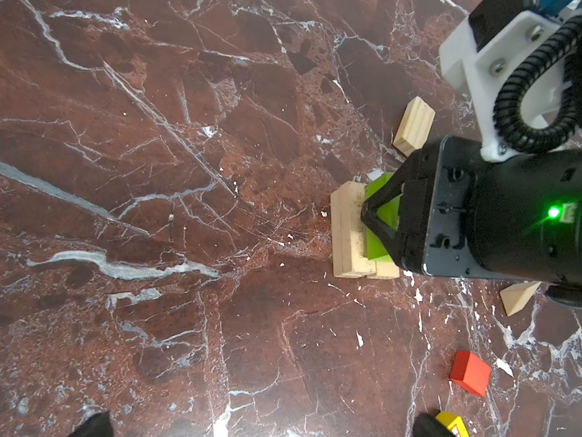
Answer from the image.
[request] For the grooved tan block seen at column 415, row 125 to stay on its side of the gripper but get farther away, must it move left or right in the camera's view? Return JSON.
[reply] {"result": "right"}
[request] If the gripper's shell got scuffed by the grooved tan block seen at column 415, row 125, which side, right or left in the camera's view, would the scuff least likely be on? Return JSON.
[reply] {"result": "left"}
